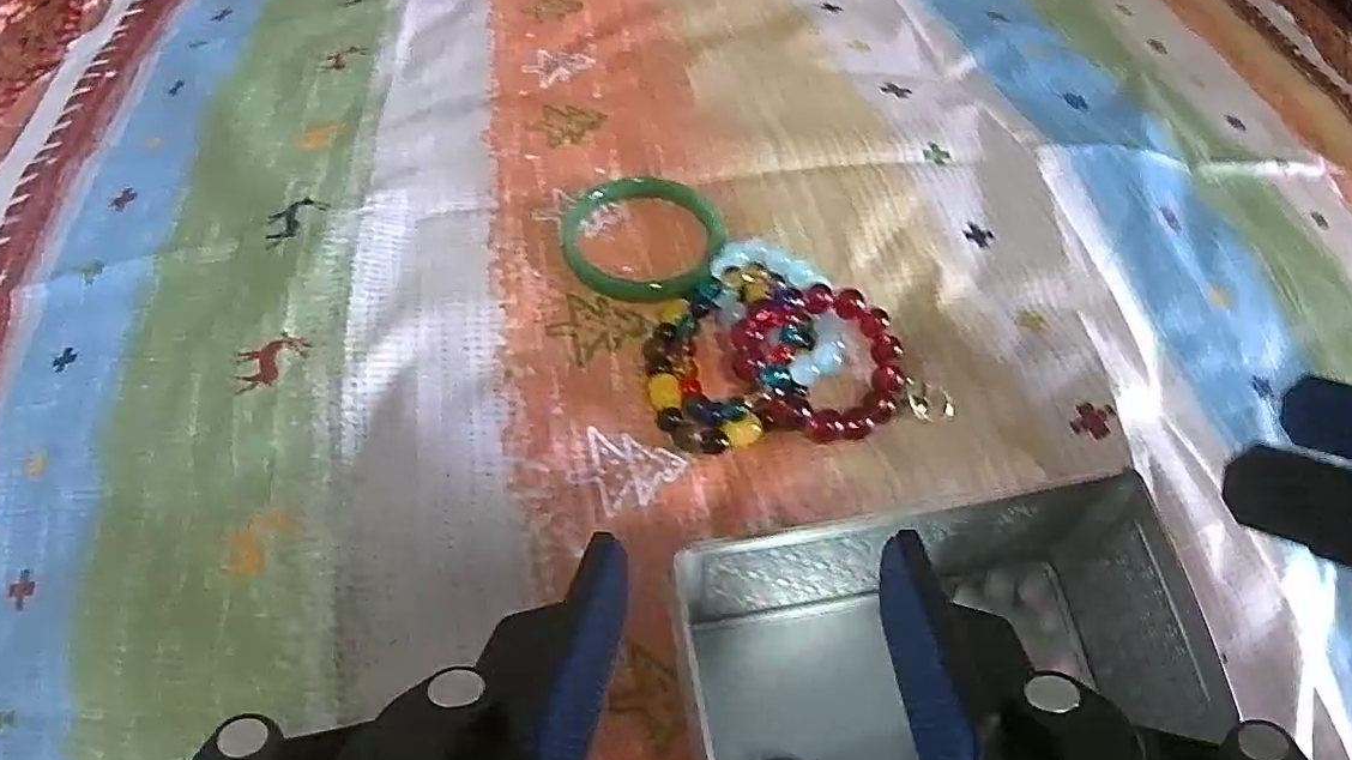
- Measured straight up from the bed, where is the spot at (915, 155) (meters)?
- approx. 0.000 m
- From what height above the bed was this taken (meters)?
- approx. 0.231 m
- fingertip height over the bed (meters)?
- approx. 0.105 m
